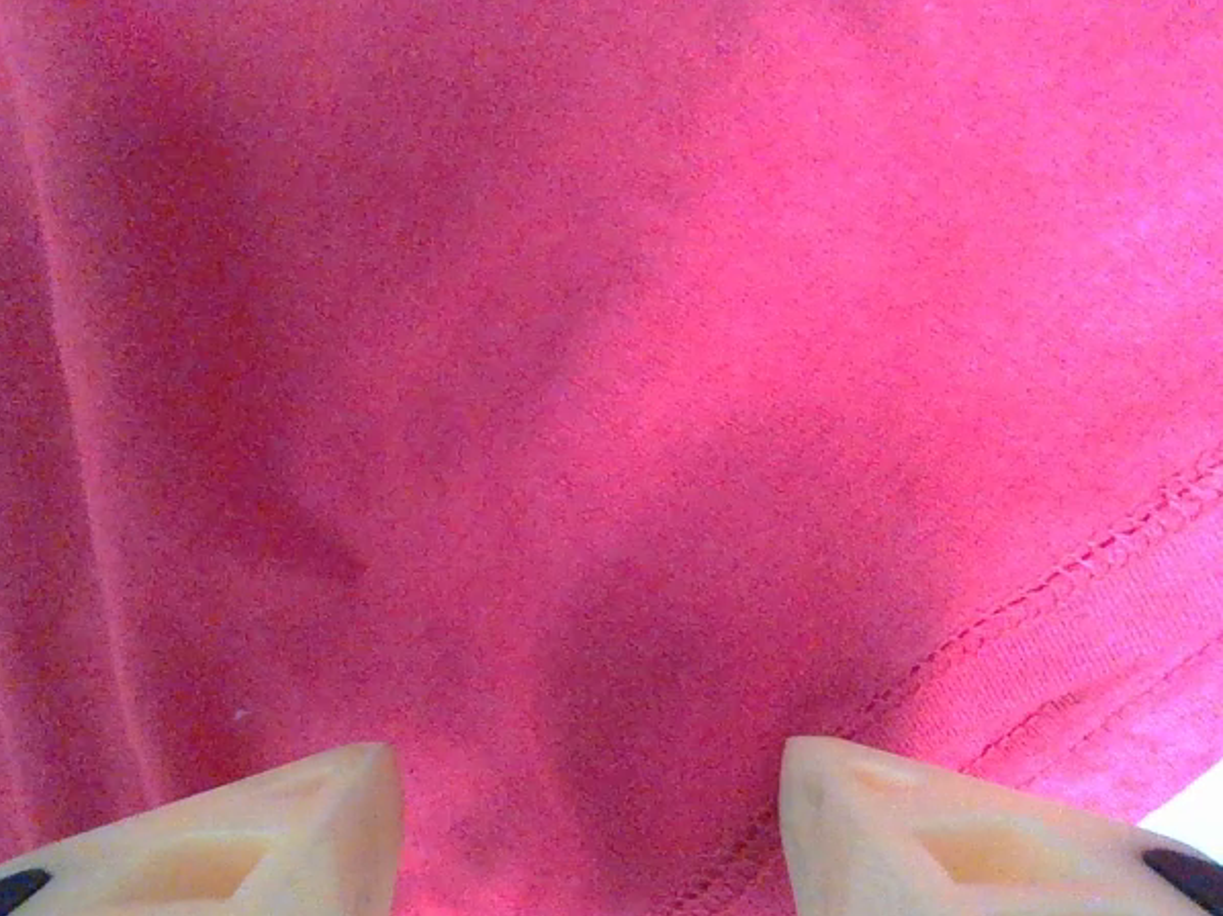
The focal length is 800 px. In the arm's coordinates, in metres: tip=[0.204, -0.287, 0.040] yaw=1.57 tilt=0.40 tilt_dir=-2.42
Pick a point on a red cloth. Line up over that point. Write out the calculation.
Red cloth: pixel (579, 399)
Going straight down, the gripper lands at: (630, 699)
Gap right in the image ≈ -0.006 m
Gap up in the image ≈ 0.042 m
Image right, in the arm's axes = (cos(yaw), sin(yaw)) = (cos(1.57), sin(1.57)) = (0.001, 1.000)
Image up, in the arm's axes = (-sin(yaw), cos(yaw)) = (-1.000, 0.001)
Move = gap right × image right + gap up × image up = -0.006 × (0.001, 1.000) + 0.042 × (-1.000, 0.001) = (-0.042, -0.006) m
Goal = tip + move = (0.204, -0.287) + (-0.042, -0.006) = (0.162, -0.293) m
Distance to move = √((-0.042)² + (-0.006)²) = 0.042 m
Lined up to begin with (within 0.02 m)? 0.042 ≥ 0.02, so no
